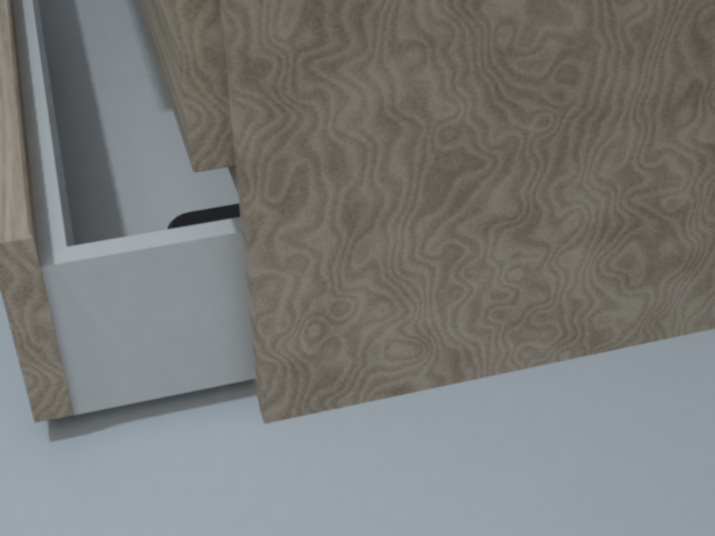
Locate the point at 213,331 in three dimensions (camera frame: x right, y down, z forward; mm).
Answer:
(-45, 20, 357)

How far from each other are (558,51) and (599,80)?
17 millimetres

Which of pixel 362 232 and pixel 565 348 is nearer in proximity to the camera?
pixel 362 232

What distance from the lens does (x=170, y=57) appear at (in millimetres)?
326

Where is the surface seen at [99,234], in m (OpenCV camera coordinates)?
(-0.099, -0.013, 0.437)

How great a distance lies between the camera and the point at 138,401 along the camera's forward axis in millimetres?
364

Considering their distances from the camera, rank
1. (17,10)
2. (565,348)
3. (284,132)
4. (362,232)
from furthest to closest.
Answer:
(17,10) > (565,348) > (362,232) > (284,132)

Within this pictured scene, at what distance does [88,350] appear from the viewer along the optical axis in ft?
1.141

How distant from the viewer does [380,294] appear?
34.9cm

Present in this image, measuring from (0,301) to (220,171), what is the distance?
0.345 feet

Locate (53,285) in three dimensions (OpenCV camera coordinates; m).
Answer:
(-0.088, 0.005, 0.331)

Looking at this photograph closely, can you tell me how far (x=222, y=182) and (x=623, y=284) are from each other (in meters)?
0.174

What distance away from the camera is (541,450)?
354 millimetres

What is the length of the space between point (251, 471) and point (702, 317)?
165 millimetres

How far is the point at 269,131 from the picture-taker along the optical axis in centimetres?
30.7

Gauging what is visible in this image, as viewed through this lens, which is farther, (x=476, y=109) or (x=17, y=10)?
(x=17, y=10)

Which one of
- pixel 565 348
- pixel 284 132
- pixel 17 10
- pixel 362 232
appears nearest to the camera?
pixel 284 132

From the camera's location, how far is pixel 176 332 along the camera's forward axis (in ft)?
1.159

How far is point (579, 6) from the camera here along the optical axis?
31.1 cm

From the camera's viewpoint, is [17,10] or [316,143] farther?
[17,10]

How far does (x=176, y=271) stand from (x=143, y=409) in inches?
2.29

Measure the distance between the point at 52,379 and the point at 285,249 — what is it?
0.275ft

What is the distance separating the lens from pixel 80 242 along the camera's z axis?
0.434m
